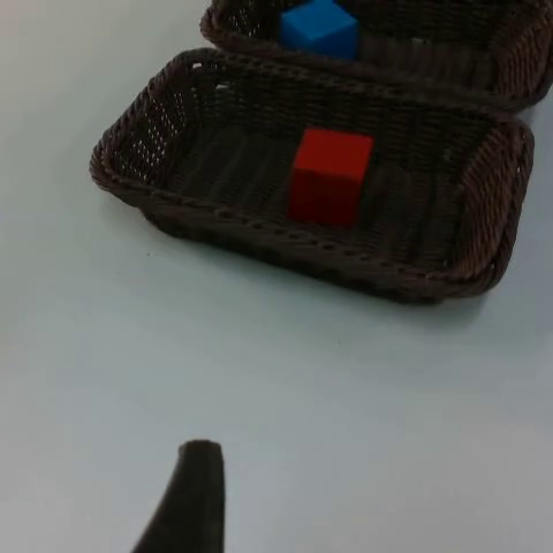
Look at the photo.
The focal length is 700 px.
To grasp the red cube at 331,161, what opening width is needed?
Options: 4.8 cm | 2.7 cm
=> 4.8 cm
The blue cube at 318,28 to the red cube at 331,161, how far?
Options: 17.2 cm | 8.7 cm
=> 17.2 cm
What distance separates the red cube at 331,161 from the camera?
Options: 18.7 cm | 49.5 cm | 30.4 cm | 11.5 cm
=> 49.5 cm
